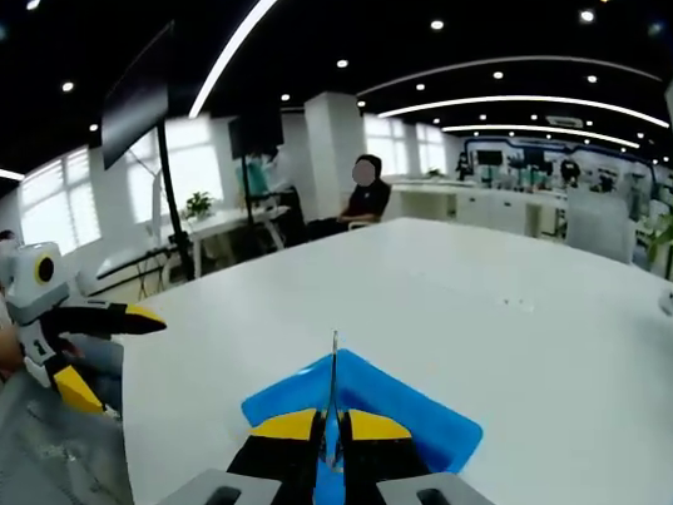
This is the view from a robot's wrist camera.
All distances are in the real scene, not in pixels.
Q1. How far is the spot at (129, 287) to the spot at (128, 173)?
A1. 1.67 m

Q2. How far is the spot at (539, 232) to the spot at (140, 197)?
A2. 5.21 m

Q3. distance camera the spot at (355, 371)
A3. 0.24 m

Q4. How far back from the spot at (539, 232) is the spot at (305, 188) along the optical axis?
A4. 2.02 m

